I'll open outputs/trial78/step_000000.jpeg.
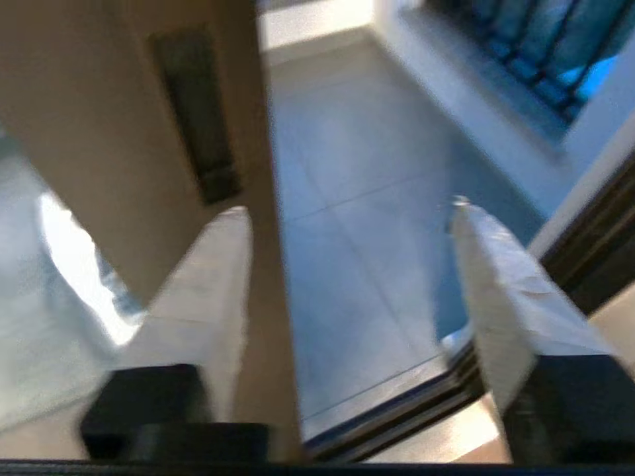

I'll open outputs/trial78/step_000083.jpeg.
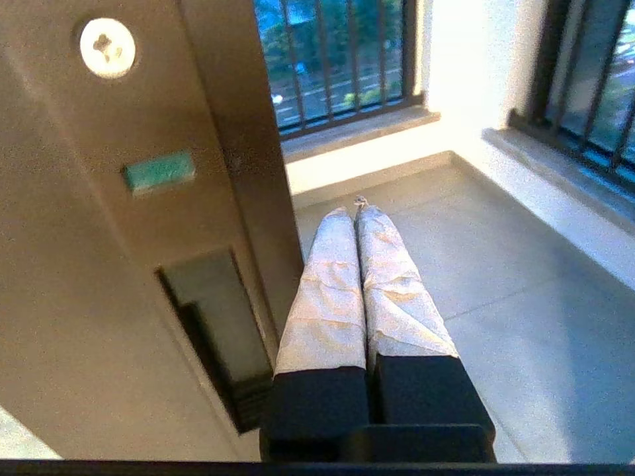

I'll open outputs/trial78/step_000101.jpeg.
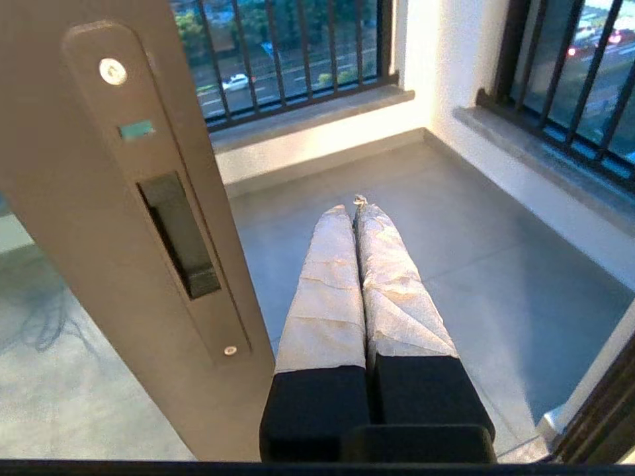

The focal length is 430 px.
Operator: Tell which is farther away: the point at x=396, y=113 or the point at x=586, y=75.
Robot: point at x=396, y=113
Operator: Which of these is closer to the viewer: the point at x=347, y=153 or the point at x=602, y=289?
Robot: point at x=602, y=289
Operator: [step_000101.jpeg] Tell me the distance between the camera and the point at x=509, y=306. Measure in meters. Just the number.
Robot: 1.5
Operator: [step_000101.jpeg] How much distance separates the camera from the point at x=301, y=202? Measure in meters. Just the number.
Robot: 1.9
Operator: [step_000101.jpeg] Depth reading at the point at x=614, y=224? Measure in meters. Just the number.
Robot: 1.4
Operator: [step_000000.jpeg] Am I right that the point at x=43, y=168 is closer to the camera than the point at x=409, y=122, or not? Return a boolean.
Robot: true
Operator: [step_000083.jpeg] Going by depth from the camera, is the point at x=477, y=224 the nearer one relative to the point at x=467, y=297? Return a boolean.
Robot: false
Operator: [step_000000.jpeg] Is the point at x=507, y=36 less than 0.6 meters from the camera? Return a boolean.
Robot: false
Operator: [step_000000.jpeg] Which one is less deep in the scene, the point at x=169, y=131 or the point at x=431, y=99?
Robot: point at x=169, y=131
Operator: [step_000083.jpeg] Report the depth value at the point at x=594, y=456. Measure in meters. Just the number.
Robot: 1.0
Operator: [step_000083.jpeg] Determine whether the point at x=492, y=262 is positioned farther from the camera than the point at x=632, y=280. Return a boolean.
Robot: true
